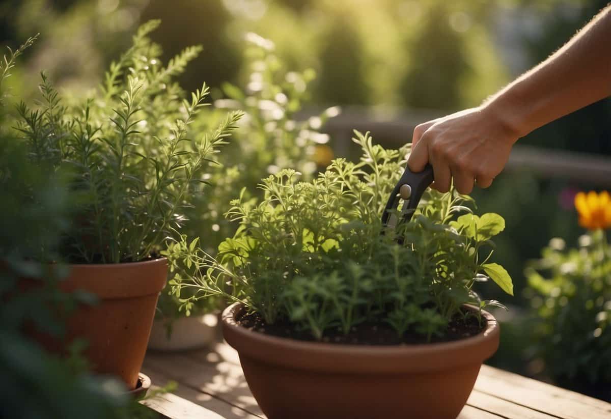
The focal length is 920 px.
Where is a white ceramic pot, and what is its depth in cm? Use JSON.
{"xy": [184, 333], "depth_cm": 138.5}
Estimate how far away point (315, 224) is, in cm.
103.3
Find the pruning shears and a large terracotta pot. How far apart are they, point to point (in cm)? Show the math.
Pruning shears: at (408, 195), depth ~ 105.9 cm
Large terracotta pot: at (115, 314), depth ~ 100.1 cm
Gap across the image ~ 35.1 cm
Depth gap = 105.9 - 100.1 = 5.8 cm
Straight-line distance = sqrt(gap across the image**2 + depth gap**2) = sqrt(35.1**2 + 5.8**2) = 35.6 cm
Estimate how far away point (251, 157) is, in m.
1.599
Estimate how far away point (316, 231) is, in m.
1.033
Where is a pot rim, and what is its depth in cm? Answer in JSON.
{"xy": [361, 354], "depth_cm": 91.1}
